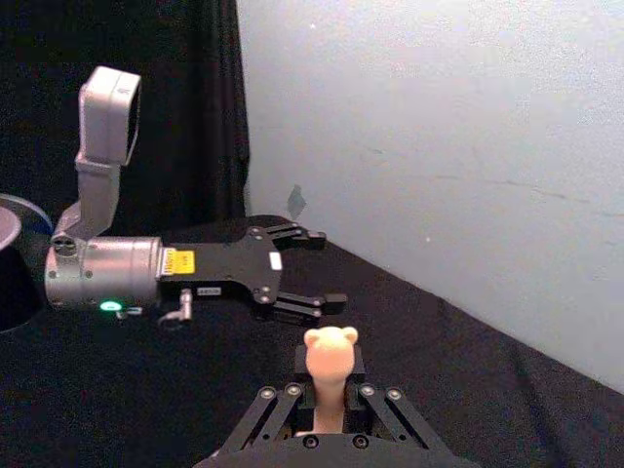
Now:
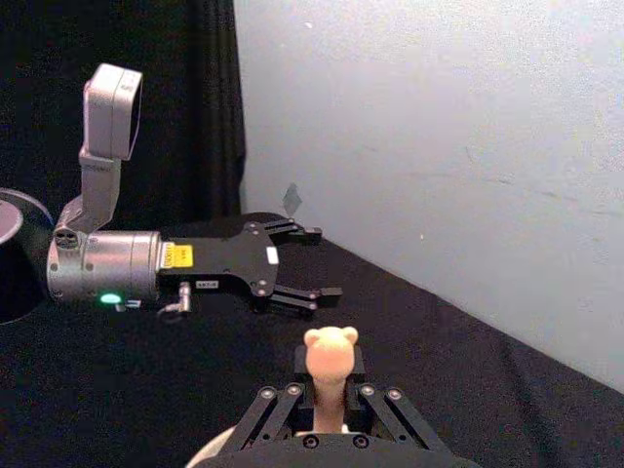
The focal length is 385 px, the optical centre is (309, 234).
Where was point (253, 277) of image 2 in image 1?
[256, 283]
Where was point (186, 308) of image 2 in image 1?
[188, 316]
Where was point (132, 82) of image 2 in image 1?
[129, 85]
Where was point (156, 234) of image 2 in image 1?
[157, 240]
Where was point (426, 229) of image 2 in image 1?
[432, 232]
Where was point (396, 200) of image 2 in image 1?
[401, 202]
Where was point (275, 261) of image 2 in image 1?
[278, 267]
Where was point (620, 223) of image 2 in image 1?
out of view
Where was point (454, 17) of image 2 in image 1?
[461, 15]
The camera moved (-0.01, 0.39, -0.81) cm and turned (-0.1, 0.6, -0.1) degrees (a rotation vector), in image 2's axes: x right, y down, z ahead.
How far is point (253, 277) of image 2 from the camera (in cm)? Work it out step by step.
Same point in image 1: (256, 283)
Lens distortion: small
With the camera's turn undone = (256, 283) rotated by (0.1, -0.6, 0.1) degrees = (252, 282)
Disparity in y = 282 - 277 = 5 px, too small to triangulate
Estimated depth ≈ 31.1 cm
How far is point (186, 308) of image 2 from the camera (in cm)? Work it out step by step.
Same point in image 1: (188, 316)
Lens distortion: small
With the camera's turn undone = (188, 316) rotated by (0.1, -0.6, 0.1) degrees = (183, 315)
Disparity in y = 315 - 308 = 7 px, too small to triangulate
Estimated depth ≈ 29.1 cm
